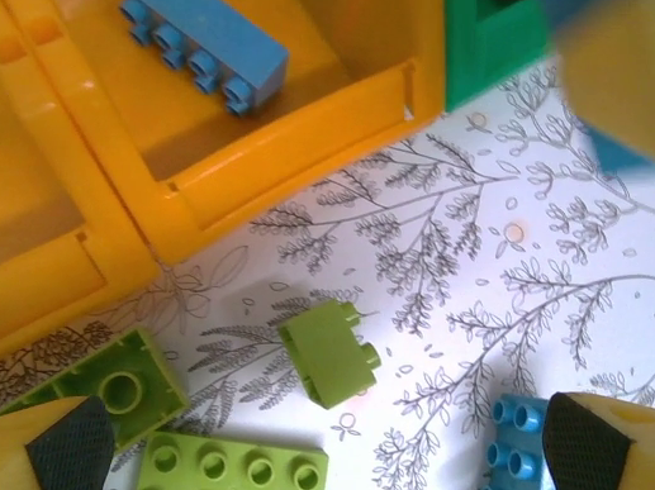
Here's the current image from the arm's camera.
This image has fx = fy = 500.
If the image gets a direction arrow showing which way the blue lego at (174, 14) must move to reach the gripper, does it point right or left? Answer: right
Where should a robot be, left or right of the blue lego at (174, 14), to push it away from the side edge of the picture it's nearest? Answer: left
